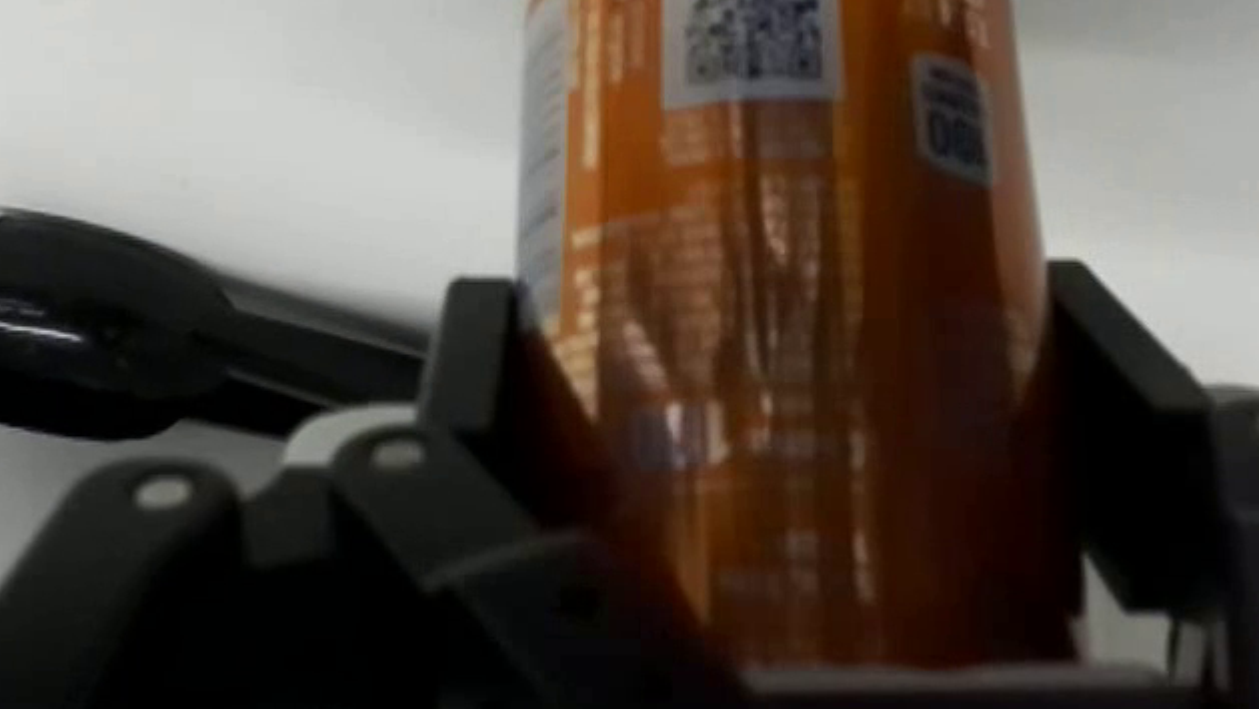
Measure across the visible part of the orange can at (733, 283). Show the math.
Physical size ≈ 5.2 cm
Endpoints: (523, 300), (1042, 260)
Apparent size = √((1042 − 523)² + (300 − 260)²) = 521 px
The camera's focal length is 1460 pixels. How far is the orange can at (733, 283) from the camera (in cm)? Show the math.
Distance from the camera = focal length × physical size ÷ apparent size = 1460 × 5.2 ÷ 521 = 14.6 cm
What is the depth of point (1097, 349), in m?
0.142
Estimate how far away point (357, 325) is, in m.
0.397
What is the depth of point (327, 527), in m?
0.119
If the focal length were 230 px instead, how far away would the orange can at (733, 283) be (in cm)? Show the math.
Distance from the camera = focal length × physical size ÷ apparent size = 230 × 5.2 ÷ 521 = 2.3 cm
